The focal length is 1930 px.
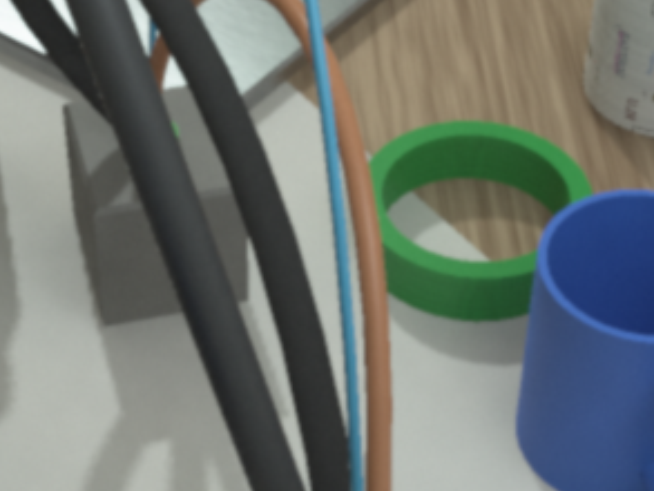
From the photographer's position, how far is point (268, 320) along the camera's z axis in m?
0.755

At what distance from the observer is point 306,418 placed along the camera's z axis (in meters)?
0.518

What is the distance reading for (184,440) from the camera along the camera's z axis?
2.324 ft

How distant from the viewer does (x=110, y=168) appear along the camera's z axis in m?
0.725

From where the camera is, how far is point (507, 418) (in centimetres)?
71.9
